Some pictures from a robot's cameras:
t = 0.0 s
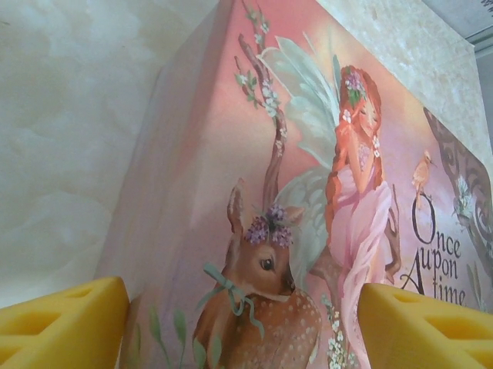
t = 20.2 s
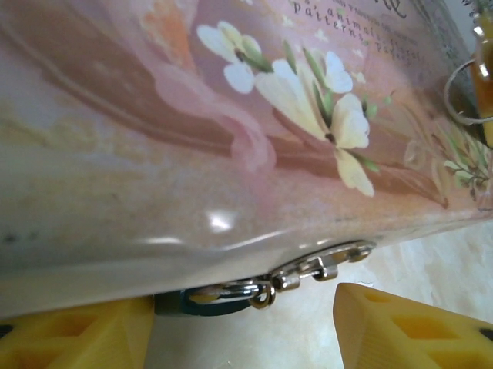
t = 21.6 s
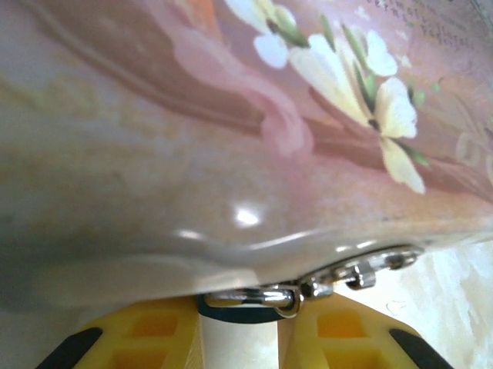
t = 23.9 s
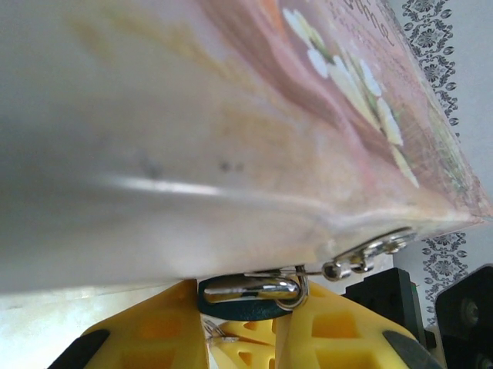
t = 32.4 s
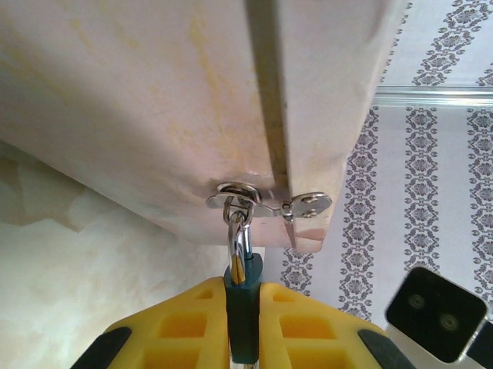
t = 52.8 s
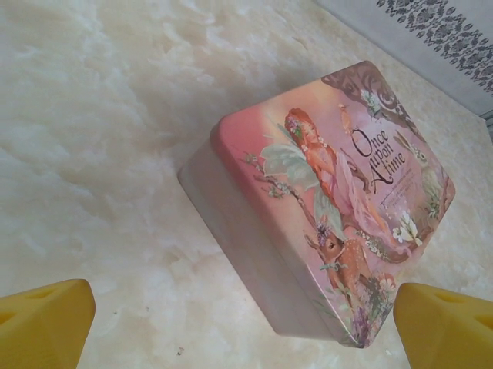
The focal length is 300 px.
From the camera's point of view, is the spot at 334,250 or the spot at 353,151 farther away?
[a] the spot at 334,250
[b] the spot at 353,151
b

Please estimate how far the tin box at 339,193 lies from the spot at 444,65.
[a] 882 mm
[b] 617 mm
b

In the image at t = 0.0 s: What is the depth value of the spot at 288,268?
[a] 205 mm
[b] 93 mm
b

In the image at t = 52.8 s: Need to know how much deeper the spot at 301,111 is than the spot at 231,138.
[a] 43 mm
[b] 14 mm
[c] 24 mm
a

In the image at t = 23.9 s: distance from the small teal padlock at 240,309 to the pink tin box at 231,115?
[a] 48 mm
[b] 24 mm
a

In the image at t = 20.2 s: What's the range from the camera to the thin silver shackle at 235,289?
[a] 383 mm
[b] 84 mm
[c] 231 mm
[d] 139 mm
b

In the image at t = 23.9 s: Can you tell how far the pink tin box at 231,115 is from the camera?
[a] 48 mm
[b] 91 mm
a

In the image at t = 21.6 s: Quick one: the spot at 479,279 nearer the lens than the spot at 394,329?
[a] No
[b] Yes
a

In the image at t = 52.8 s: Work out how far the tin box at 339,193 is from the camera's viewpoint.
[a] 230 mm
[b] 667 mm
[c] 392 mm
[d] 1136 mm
a

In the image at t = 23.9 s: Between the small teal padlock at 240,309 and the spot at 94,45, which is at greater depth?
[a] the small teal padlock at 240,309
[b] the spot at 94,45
a

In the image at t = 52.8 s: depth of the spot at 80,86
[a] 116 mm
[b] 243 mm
b

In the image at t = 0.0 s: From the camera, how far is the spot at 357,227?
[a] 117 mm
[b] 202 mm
a

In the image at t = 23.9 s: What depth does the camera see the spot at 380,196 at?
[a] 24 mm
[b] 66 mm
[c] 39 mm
b

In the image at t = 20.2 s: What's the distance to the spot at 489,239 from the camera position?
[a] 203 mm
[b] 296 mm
b

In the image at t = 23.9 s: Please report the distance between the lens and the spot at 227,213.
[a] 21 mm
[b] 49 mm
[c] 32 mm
b

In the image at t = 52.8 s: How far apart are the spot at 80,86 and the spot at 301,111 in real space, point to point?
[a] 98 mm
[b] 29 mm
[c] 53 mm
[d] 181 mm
d

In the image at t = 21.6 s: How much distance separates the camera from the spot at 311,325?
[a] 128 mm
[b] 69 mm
b

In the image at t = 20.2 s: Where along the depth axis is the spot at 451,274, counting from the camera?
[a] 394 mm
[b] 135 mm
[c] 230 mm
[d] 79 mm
c

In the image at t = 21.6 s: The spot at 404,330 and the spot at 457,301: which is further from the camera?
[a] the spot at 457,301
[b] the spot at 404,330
a

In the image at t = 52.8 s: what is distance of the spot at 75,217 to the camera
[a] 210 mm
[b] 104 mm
a

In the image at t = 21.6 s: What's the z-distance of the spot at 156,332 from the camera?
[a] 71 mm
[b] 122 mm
a

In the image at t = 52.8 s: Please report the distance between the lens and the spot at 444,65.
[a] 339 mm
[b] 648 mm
b

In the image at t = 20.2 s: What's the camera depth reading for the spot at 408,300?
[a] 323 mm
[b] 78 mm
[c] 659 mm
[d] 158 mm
b

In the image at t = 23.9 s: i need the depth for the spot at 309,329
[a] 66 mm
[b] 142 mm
a

